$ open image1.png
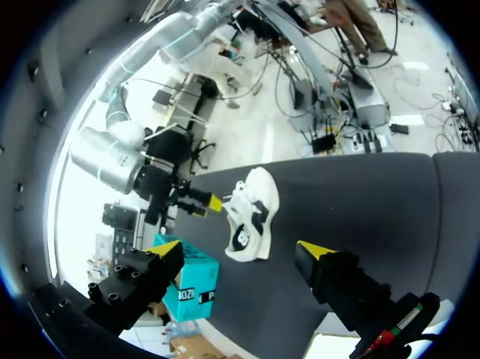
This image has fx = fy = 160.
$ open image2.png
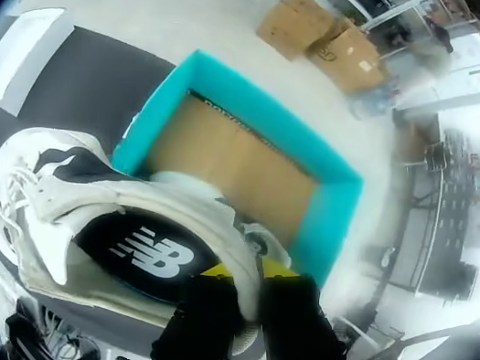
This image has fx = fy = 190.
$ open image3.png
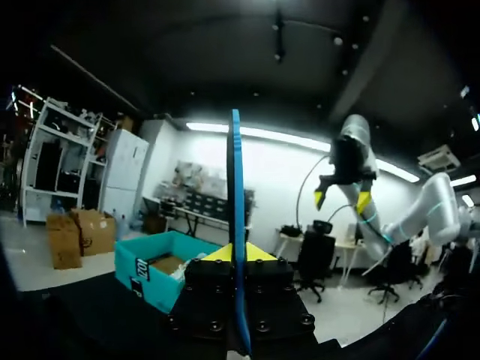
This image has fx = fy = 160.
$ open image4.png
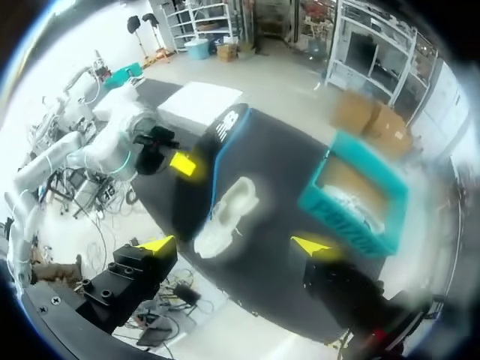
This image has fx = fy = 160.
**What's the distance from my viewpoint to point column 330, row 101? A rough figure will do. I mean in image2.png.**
1.54 m.

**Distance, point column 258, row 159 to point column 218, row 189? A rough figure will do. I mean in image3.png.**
1.04 m.

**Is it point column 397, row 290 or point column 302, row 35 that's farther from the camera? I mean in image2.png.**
Point column 397, row 290.

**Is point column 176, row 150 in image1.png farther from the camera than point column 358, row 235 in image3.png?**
No.

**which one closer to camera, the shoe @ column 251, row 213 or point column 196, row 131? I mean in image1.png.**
The shoe @ column 251, row 213.

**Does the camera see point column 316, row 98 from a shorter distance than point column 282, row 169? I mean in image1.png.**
No.

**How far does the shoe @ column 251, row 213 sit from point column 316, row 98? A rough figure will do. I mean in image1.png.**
1.10 m.

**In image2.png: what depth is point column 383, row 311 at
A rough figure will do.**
1.50 m.

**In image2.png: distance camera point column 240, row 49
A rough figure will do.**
1.27 m.

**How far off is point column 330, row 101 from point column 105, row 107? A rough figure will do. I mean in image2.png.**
1.75 m.

